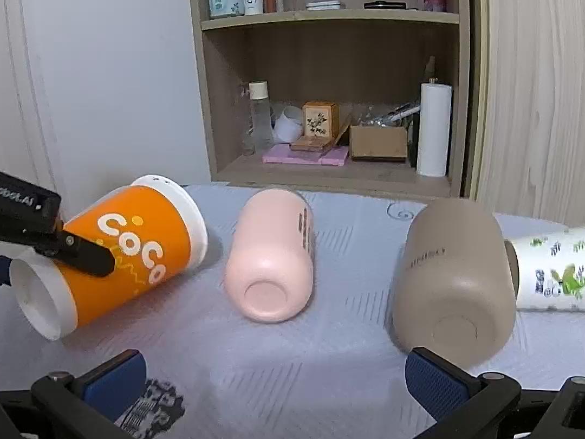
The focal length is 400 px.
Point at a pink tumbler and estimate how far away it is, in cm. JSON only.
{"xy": [274, 260], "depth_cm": 24.9}
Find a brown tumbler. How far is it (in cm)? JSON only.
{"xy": [453, 277], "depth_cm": 19.6}
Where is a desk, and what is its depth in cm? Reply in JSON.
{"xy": [306, 374], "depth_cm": 23.4}
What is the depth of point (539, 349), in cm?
22.8
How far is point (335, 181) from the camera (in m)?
0.737
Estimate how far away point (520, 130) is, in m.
0.516
